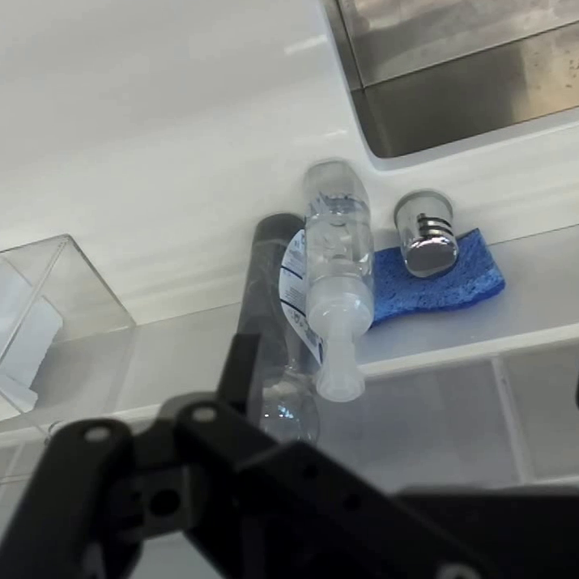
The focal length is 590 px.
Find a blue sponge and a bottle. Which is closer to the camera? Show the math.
Blue sponge: pixel (410, 294), depth ≈ 44.1 cm
Bottle: pixel (338, 236), depth ≈ 39.7 cm
Compare the depths: 39.7 < 44.1
Answer: bottle
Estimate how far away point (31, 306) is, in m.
0.48
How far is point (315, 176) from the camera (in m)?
0.44
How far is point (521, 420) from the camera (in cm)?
38.3
